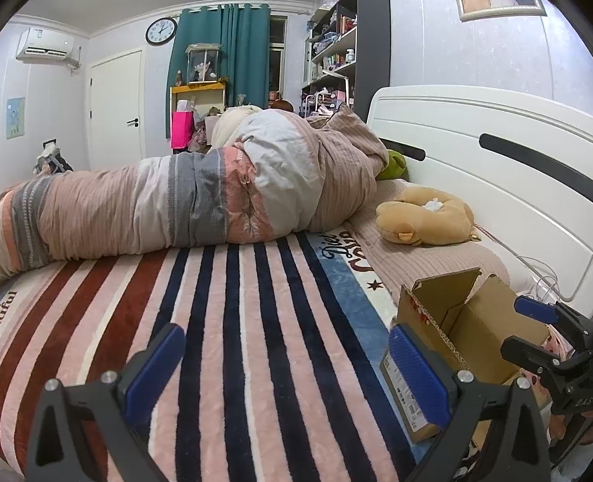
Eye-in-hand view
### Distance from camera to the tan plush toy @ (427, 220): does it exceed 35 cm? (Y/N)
Y.

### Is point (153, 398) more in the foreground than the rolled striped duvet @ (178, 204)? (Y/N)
Y.

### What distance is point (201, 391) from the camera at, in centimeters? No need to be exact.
28

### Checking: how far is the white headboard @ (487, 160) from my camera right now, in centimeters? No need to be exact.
60

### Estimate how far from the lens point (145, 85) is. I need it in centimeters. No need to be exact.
211

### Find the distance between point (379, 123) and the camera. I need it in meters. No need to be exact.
1.26

